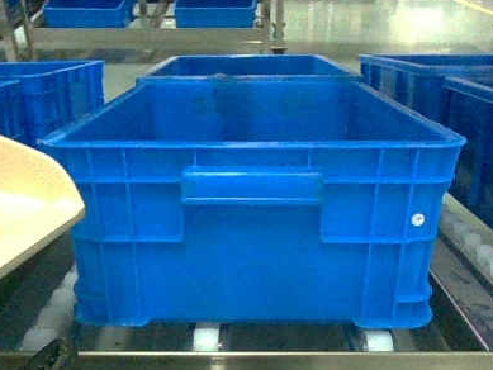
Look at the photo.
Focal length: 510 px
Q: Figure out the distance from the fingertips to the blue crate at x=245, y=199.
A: around 27.6 centimeters
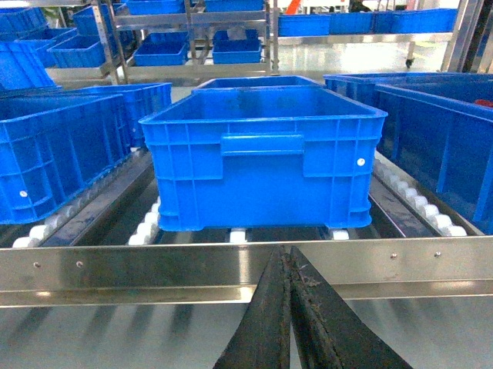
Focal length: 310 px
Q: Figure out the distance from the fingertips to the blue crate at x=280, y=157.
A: around 31.5 centimeters
